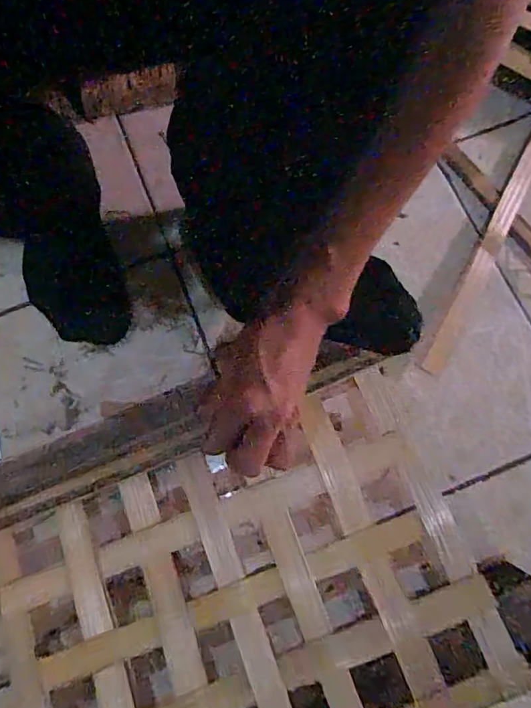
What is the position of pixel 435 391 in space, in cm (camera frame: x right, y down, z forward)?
(15.2, 2.4, 52.6)

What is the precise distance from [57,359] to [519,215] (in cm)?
48.3

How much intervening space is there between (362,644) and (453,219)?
382 millimetres

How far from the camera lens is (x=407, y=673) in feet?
1.411

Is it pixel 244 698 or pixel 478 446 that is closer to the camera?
pixel 244 698

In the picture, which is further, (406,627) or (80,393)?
(80,393)

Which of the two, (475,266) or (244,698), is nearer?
(244,698)

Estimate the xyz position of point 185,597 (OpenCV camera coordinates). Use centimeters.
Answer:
(-6.6, 17.3, 42.8)

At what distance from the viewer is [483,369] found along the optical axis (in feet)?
1.767

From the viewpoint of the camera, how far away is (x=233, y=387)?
1.441ft

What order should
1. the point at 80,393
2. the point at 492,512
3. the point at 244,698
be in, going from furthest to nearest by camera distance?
the point at 492,512
the point at 80,393
the point at 244,698

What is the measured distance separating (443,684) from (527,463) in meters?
0.206

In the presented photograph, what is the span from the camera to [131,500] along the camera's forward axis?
1.427 ft

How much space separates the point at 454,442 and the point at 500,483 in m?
0.053

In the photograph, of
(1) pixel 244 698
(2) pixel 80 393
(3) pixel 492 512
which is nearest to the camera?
(1) pixel 244 698

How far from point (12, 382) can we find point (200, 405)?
7.52 inches

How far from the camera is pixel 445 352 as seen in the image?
0.532 m

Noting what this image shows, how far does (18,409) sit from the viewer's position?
0.477m

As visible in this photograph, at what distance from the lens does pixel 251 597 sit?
430 millimetres

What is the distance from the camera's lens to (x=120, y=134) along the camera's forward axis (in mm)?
497

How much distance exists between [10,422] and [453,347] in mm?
427

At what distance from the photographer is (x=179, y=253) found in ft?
1.655

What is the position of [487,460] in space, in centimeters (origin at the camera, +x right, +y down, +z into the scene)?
(19.0, 8.3, 52.6)
